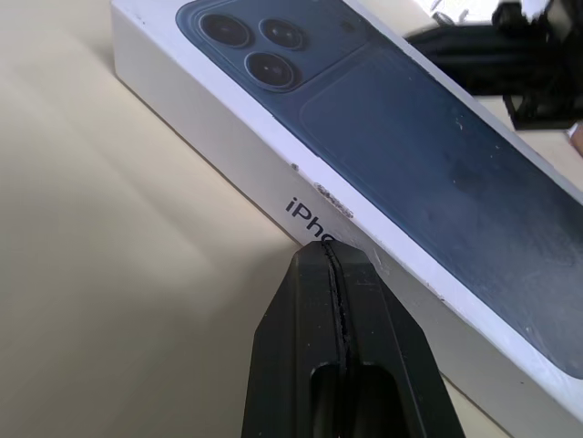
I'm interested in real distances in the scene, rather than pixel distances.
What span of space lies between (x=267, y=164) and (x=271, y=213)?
1.8 cm

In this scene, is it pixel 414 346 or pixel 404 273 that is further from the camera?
pixel 404 273

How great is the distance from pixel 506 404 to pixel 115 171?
12.6 centimetres

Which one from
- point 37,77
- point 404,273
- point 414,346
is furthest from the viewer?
point 37,77

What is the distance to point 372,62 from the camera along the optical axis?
0.123m

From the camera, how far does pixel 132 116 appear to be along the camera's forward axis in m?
0.113

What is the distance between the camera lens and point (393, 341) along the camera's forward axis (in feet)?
0.197

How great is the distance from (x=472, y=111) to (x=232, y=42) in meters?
0.091

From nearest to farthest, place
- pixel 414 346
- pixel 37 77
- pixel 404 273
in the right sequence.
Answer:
1. pixel 414 346
2. pixel 404 273
3. pixel 37 77

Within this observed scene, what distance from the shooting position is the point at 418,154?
4.26 inches

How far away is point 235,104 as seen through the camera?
91 mm

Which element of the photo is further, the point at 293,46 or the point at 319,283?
the point at 293,46

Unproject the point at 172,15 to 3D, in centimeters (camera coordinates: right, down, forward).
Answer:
(-3.3, -5.7, 9.9)

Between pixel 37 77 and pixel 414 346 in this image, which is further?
pixel 37 77

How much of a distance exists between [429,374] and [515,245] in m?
0.066

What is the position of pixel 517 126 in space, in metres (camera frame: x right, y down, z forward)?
(0.108, -0.046, 0.171)

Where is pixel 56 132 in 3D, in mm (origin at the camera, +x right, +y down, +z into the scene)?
(-67, -25, 101)

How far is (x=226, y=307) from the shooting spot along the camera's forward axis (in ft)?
0.305

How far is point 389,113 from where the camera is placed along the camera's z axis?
11.3 centimetres

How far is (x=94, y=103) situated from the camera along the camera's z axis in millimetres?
111

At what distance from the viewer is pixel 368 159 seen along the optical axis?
0.323 feet

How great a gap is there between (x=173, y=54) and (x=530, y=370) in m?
0.118

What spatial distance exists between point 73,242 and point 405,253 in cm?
8.1
